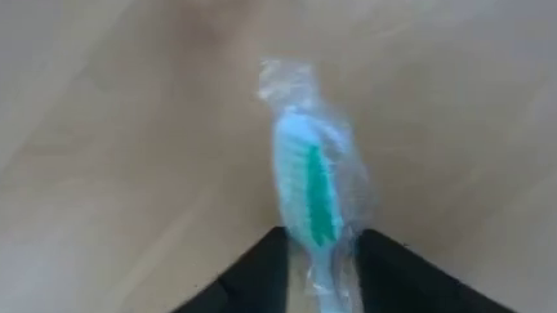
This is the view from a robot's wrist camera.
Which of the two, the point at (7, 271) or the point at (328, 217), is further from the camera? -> the point at (7, 271)
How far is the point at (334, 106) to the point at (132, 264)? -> approx. 6.8 centimeters
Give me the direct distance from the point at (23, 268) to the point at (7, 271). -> approx. 0.6 centimeters
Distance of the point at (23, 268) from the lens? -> approx. 11.8 centimeters
